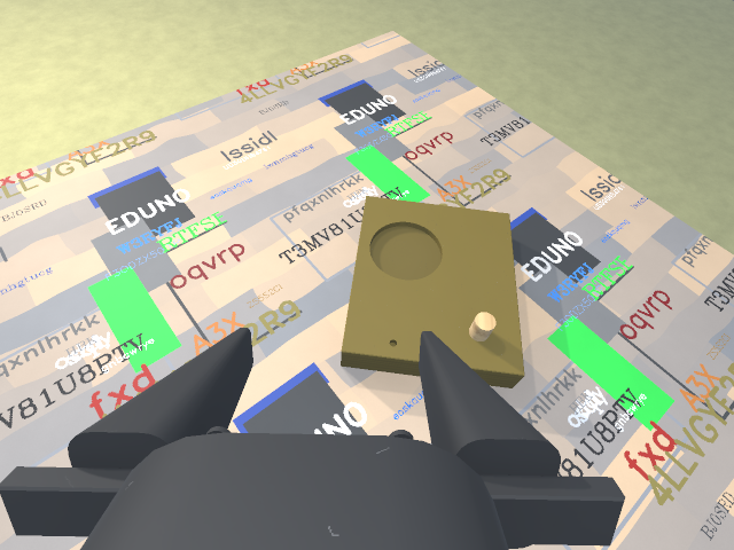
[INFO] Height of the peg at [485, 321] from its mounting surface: 0.6 inches
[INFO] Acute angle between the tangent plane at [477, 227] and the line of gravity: 90 degrees
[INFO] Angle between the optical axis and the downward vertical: 34 degrees
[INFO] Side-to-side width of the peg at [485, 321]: 0.5 inches
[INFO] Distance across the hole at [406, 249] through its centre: 2.1 inches
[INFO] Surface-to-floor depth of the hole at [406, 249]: 0.2 inches
